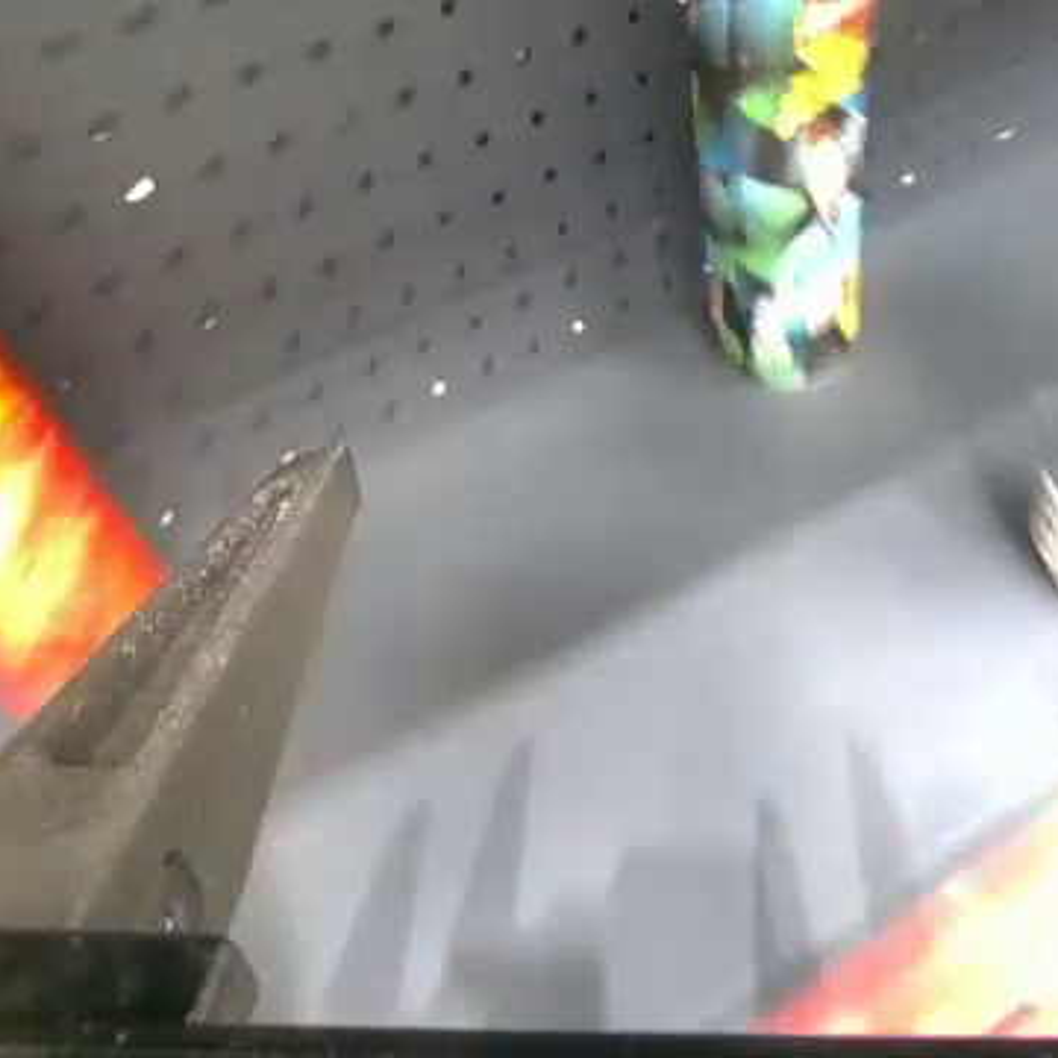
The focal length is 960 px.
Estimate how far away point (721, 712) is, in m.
0.32
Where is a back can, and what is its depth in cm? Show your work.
Location: (774, 177)
Endpoints: (700, 195), (859, 195)
Size in pixels = 859 - 700 = 159 px
Actual size ≈ 6.3 cm
Depth = focal length · actual size / size in pixels = 960 · 6.3 / 159 = 38.0 cm
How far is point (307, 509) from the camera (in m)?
0.11
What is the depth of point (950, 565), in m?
0.36
